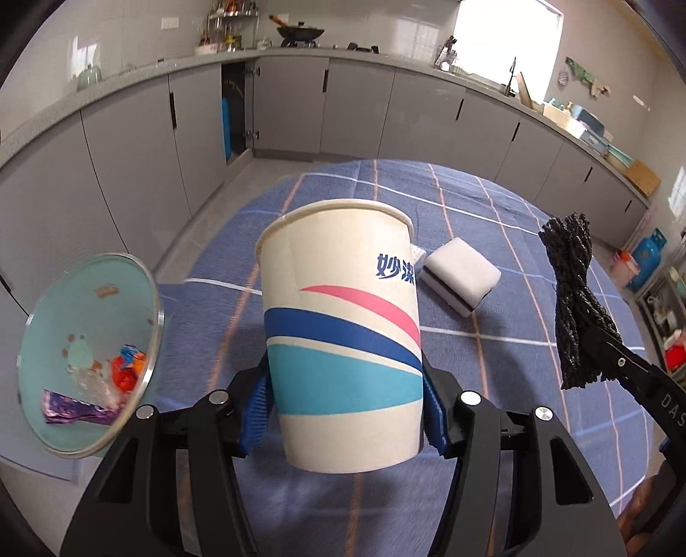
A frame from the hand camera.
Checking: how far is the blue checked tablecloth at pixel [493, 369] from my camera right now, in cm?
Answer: It's 17.3 cm away.
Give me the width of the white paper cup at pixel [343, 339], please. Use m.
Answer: Something like 0.052 m.
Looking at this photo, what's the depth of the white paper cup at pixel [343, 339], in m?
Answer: About 0.076 m from the camera.
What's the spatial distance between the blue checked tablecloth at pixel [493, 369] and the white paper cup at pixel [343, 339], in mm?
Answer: Just about 160 mm.
